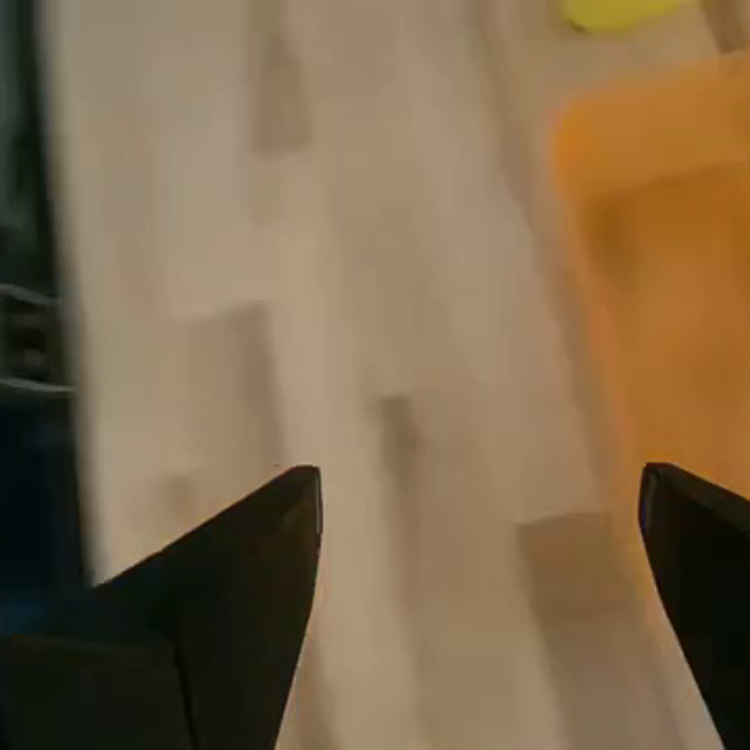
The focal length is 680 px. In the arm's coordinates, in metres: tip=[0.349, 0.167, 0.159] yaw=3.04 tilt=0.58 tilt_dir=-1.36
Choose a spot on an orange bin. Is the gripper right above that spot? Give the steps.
Orange bin: at (746, 271)
Going straight down, the gripper lands at: (537, 495)
Offset right in the picture ≈ 0.086 m
Offset up in the picture ≈ 0.087 m
Picture right, in the arm's axes = (cos(yaw), sin(yaw)) = (cos(3.04), sin(3.04)) = (-0.995, 0.101)
Picture up, in the arm's axes = (-sin(yaw), cos(yaw)) = (-0.101, -0.995)
Move = offset right × picture right + offset up × picture up = 0.086 × (-0.995, 0.101) + 0.087 × (-0.101, -0.995) = (-0.094, -0.078) m
New position = tip + move = (0.349, 0.167) + (-0.094, -0.078) = (0.255, 0.089) m
Distance to move = √((-0.094)² + (-0.078)²) = 0.122 m
Lined up (within 0.02 m)? 0.122 ≥ 0.02, so no
